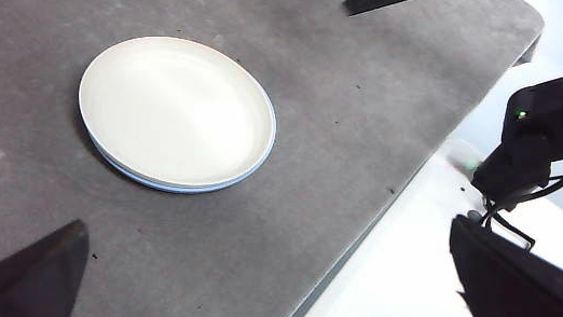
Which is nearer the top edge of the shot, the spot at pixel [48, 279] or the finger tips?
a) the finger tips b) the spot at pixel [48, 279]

a

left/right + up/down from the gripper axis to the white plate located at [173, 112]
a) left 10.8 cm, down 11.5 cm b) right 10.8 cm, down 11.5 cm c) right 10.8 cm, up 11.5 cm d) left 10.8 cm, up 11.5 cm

a

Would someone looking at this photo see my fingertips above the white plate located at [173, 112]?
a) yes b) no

b

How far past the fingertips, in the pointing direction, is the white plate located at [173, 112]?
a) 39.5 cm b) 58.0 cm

a

